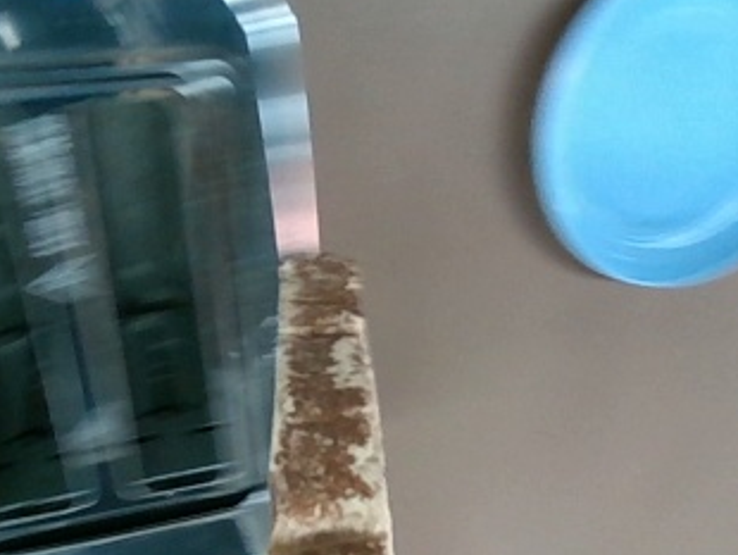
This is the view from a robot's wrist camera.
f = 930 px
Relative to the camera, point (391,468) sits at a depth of 22.8 in.
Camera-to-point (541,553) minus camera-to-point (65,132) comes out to 14.9 in.
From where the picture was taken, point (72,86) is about 10.5 in away.
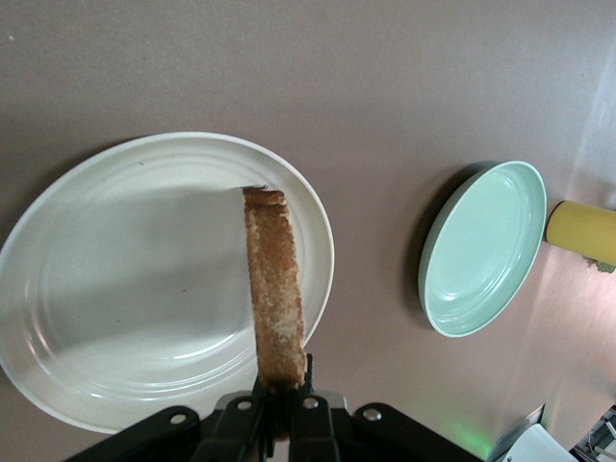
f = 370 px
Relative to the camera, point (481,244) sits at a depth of 16.6 in.
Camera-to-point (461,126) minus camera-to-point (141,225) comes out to 5.1 in.
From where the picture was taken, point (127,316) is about 8.8 in away.
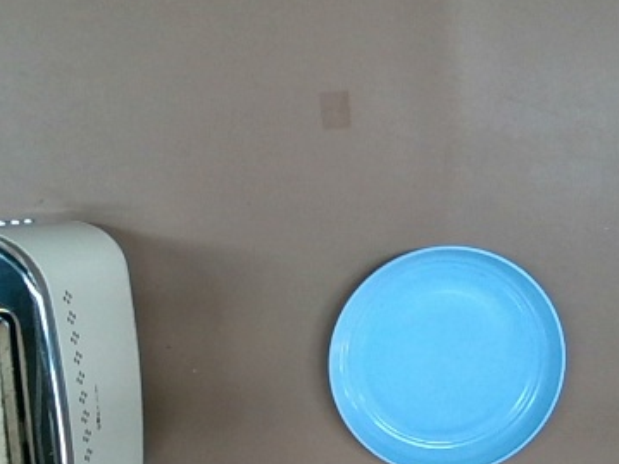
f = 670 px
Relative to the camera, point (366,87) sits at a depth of 22.0 in.
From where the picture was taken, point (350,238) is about 22.2 in away.
